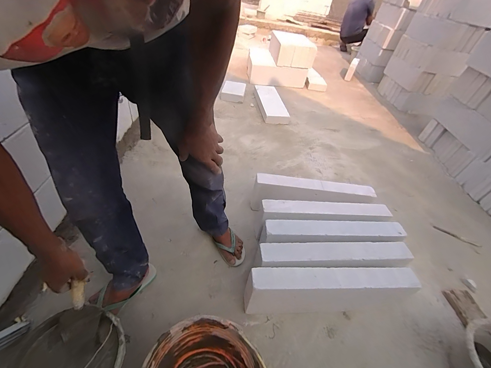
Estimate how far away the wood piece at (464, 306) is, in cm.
93.0
